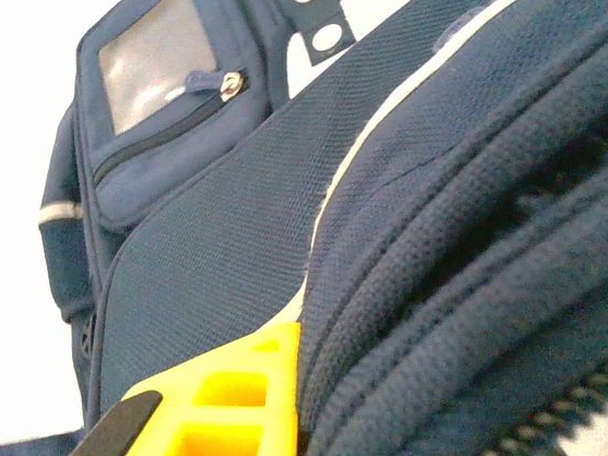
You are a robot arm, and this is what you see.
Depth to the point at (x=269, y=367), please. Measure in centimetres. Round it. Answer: Around 7 cm.
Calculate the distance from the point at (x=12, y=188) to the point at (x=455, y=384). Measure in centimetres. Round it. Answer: I'd say 42 cm.
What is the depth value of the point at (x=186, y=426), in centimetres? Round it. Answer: 6 cm or so.
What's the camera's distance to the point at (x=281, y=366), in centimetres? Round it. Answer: The depth is 7 cm.
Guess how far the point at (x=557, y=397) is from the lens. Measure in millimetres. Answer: The point at (x=557, y=397) sits about 51 mm away.
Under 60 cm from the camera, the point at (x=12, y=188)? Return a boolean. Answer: true
